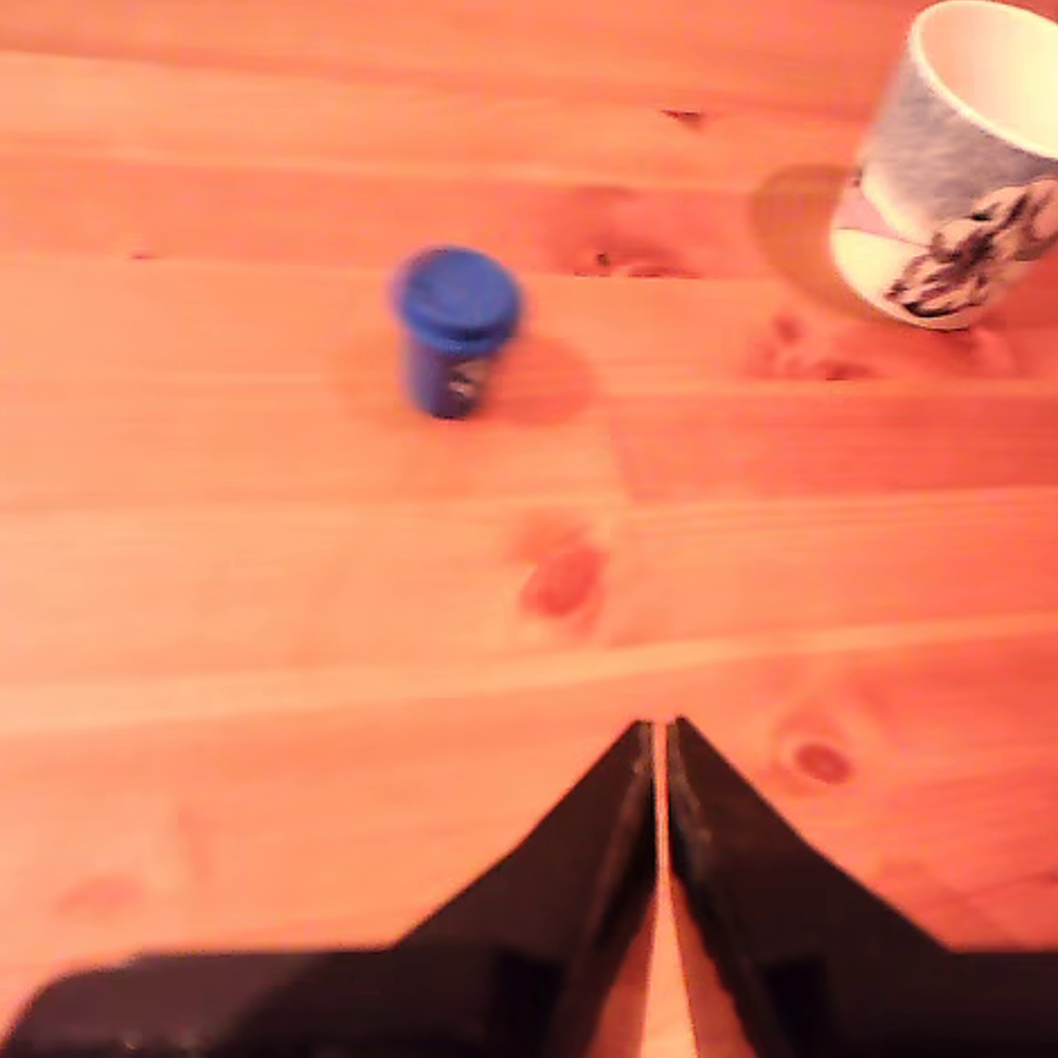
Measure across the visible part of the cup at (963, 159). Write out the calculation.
Actual size ≈ 7.5 cm
Edges: (887, 90), (1056, 242)
Apparent size = √((1056 − 887)² + (242 − 90)²) = 227 px
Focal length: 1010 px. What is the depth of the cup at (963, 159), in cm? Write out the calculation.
Depth = focal length × actual size / apparent size = 1010 × 7.5 / 227 = 33.4 cm
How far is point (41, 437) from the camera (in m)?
0.266
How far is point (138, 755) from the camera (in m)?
0.231
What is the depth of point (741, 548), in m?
0.303
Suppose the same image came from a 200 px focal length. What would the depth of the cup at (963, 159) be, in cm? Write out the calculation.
Depth = focal length × actual size / apparent size = 200 × 7.5 / 227 = 6.6 cm
